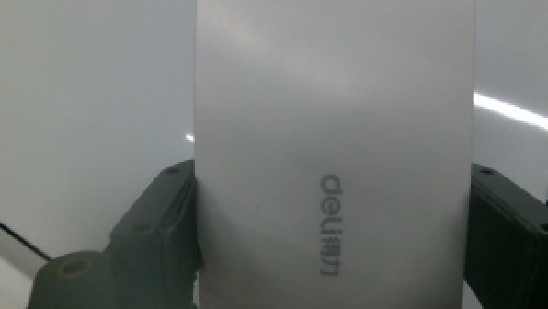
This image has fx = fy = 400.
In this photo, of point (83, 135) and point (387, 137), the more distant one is point (83, 135).
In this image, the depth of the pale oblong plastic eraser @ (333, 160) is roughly 3.2 in.
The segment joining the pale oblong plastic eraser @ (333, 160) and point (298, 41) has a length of 1.0 in.
